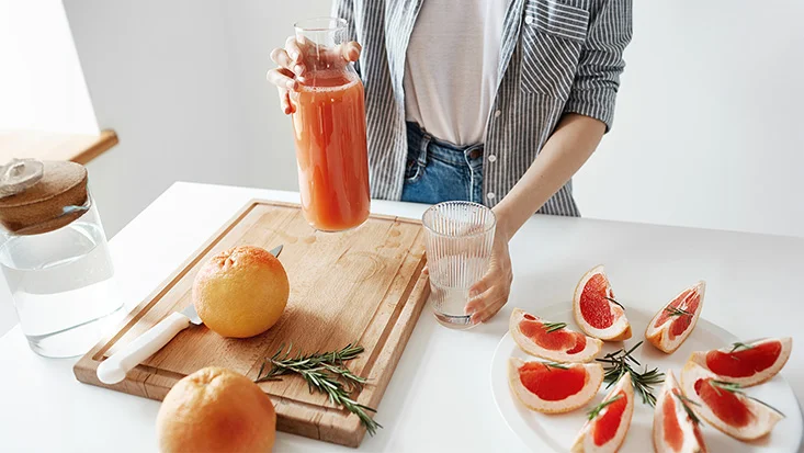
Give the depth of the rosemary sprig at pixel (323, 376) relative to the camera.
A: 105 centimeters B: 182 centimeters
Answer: A
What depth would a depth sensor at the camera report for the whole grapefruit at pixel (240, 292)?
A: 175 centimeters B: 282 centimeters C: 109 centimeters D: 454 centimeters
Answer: C
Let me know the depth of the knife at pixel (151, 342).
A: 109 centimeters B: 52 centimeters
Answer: A
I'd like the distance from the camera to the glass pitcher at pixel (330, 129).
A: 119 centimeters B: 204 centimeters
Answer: A
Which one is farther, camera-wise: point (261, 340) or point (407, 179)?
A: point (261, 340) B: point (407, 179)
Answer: B
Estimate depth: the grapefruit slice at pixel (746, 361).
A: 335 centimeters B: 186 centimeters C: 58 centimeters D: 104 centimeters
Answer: D
